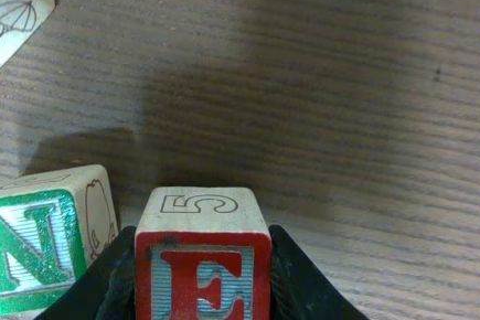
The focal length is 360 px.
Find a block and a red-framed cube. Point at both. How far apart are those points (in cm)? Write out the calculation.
Block: at (40, 224), depth ≈ 8.5 cm
Red-framed cube: at (201, 241), depth ≈ 7.5 cm
Offset in the image plane ≈ 3.8 cm
Depth offset = 8.5 - 7.5 = 1.0 cm
Distance = √(offset in the image plane² + depth offset²) = √(3.8² + 1.0²) = 3.9 cm
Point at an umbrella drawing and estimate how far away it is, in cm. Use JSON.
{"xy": [12, 14], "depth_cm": 9.5}
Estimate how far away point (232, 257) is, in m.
0.075
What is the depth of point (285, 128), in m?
0.113
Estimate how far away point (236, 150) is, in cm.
11.4
